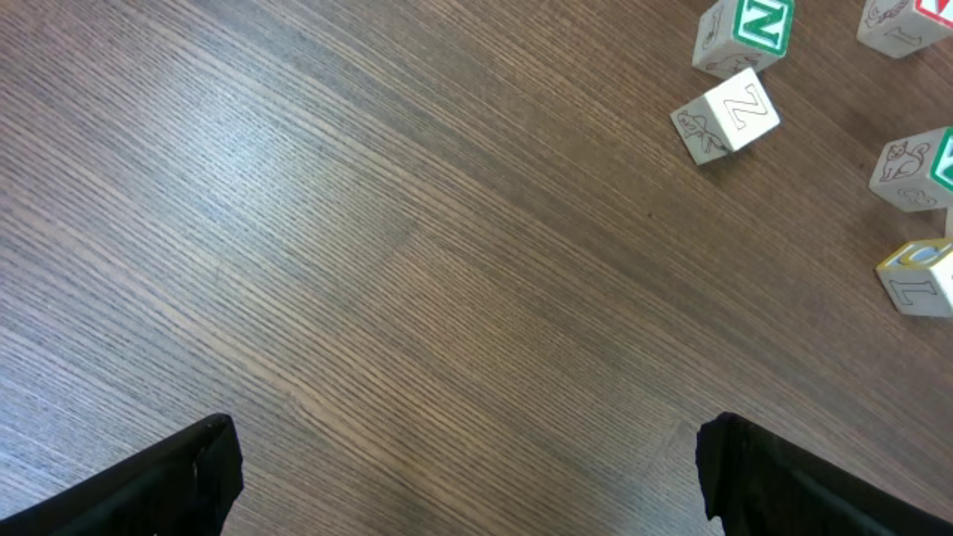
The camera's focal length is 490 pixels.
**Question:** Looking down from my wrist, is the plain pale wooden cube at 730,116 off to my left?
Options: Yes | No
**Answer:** No

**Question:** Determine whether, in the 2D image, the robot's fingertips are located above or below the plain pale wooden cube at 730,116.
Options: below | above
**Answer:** below

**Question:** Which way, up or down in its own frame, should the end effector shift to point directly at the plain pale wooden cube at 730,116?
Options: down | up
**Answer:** up

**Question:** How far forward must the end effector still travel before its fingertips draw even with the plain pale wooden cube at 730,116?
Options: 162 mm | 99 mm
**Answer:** 162 mm

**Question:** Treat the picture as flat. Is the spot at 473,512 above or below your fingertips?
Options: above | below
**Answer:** below

